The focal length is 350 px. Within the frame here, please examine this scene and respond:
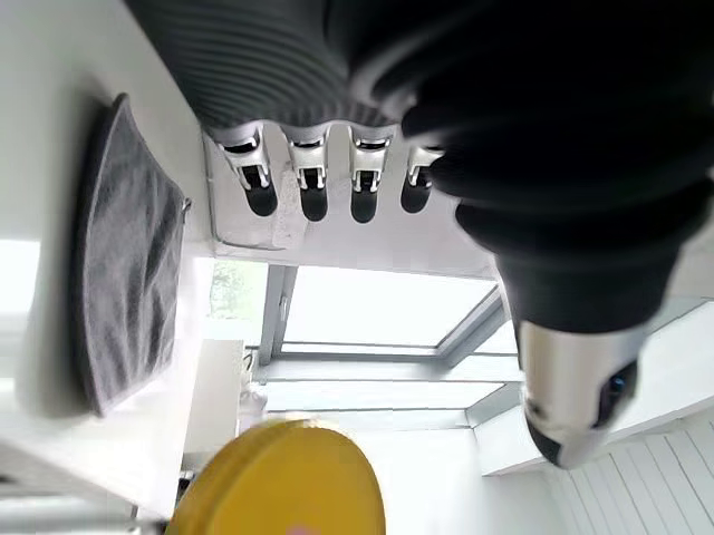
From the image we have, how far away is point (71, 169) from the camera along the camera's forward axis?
0.209 meters

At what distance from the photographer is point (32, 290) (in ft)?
0.587

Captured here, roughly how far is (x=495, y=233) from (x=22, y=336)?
224 millimetres

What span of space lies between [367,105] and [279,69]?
0.062 feet

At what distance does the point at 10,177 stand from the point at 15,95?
37 mm

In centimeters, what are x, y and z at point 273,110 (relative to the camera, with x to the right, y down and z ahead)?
(-2.1, -4.3, 8.3)

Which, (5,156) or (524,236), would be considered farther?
(5,156)

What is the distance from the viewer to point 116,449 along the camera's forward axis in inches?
11.98

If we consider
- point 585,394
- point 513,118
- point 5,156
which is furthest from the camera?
point 5,156

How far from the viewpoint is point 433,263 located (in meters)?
0.929

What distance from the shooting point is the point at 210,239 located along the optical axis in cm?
75.9

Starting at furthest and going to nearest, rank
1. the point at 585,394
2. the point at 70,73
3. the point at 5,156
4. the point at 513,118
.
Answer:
the point at 70,73
the point at 5,156
the point at 585,394
the point at 513,118

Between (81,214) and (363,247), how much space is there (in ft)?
2.292

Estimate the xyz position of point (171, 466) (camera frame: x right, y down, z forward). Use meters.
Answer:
(-0.289, 0.268, 0.527)

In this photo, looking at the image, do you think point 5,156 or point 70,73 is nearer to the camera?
point 5,156

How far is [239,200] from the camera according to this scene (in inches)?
29.01

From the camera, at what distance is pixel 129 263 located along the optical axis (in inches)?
11.51

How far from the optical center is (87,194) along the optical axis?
8.48 inches

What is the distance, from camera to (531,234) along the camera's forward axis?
0.062m

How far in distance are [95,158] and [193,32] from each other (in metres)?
0.209

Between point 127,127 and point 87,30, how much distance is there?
2.41 inches

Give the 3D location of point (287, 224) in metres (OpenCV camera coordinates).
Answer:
(-0.170, -0.144, 0.781)

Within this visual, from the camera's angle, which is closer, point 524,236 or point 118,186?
point 524,236
